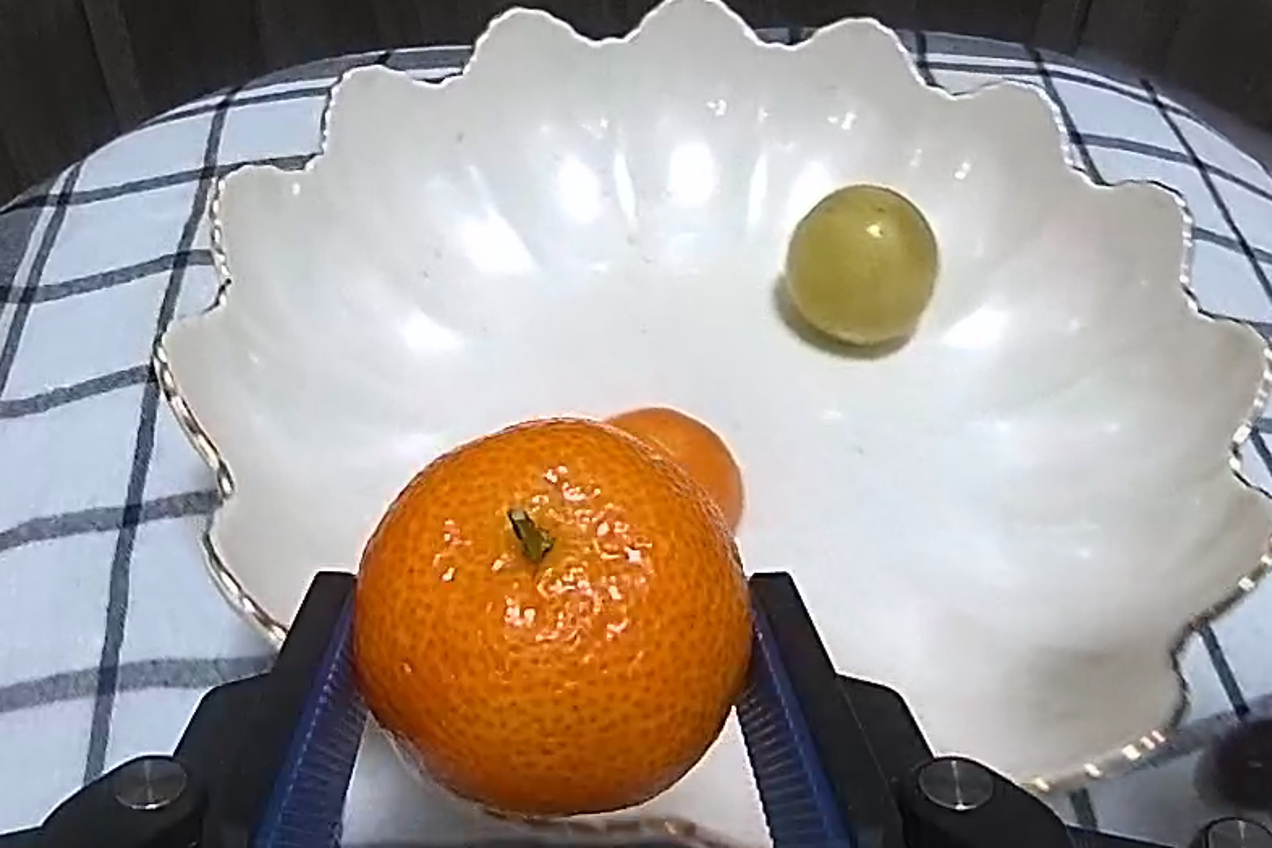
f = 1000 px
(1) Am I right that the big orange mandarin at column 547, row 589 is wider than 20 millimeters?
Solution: yep
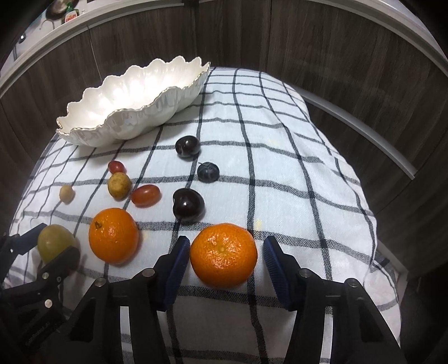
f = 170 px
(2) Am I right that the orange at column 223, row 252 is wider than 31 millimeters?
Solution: yep
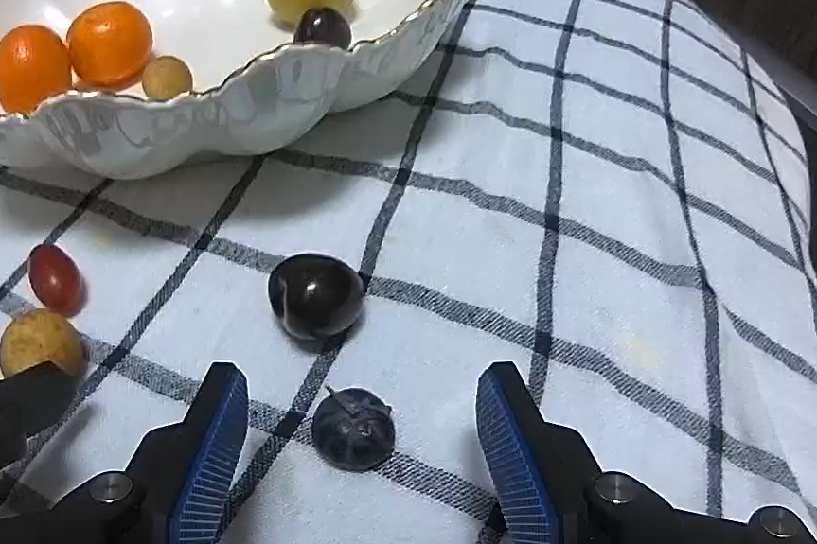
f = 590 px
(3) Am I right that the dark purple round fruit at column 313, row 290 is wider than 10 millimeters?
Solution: yep
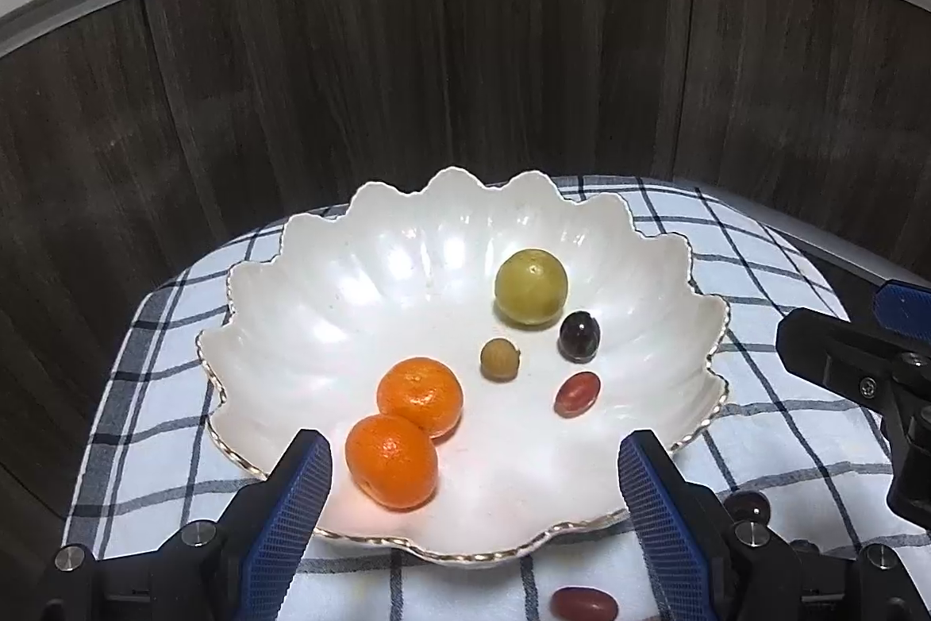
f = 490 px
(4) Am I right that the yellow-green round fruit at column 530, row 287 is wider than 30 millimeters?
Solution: yep
